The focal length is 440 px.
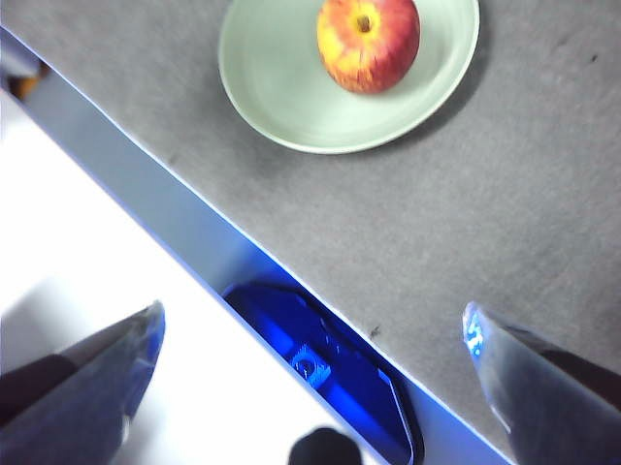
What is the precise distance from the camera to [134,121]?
1.278ft

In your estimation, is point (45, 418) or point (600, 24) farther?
point (600, 24)

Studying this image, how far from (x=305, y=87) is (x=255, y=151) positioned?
0.067 m

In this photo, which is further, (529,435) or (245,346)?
(245,346)

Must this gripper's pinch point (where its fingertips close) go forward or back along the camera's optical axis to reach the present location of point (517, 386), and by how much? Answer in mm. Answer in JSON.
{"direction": "back", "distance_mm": 28}

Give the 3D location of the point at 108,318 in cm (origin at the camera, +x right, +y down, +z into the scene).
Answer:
(-16.5, 6.9, 34.6)

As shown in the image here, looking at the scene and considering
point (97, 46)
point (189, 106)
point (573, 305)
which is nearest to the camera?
point (573, 305)

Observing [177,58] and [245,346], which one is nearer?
[245,346]

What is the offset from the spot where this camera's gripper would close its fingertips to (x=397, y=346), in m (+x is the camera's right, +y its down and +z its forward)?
(0.053, 0.052, 0.160)

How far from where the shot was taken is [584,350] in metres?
0.268

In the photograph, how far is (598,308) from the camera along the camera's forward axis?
27.2 cm

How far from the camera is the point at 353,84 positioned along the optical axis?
1.018 ft

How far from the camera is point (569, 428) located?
0.293 feet

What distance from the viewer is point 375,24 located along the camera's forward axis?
0.282m

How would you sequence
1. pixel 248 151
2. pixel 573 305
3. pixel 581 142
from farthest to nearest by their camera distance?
pixel 248 151 > pixel 581 142 > pixel 573 305

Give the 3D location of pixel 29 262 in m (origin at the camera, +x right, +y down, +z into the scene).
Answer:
(-0.247, 0.027, 0.376)

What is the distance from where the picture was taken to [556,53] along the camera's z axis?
319 millimetres

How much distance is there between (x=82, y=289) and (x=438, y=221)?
285 millimetres

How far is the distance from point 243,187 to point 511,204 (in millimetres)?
200

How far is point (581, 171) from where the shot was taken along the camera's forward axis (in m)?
0.295

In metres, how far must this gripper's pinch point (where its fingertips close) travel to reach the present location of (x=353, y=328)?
0.176

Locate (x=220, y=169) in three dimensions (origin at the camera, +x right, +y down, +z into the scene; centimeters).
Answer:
(-8.0, -5.1, 35.9)

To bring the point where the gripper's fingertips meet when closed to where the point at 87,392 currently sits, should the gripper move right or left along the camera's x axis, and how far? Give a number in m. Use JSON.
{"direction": "left", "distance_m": 0.048}

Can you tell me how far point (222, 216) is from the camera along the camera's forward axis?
1.149 feet

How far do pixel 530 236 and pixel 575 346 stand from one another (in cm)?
7.3

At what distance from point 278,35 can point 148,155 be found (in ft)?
0.505

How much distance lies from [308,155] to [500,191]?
0.144m
